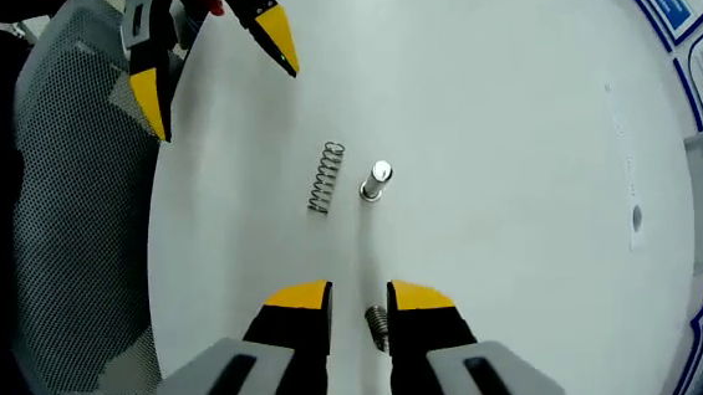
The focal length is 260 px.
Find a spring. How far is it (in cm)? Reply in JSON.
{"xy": [329, 163], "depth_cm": 20.0}
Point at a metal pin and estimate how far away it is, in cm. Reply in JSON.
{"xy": [378, 181], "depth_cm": 14.3}
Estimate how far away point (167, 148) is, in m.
0.193
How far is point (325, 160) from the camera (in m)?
0.201
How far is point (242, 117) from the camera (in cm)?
20.7
